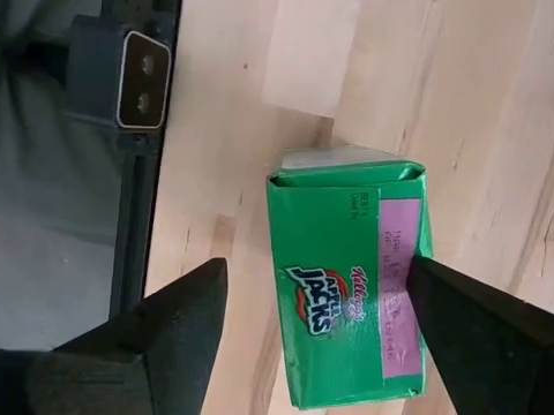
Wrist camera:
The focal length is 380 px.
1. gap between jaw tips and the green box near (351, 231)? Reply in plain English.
I'd put it at 15 mm.
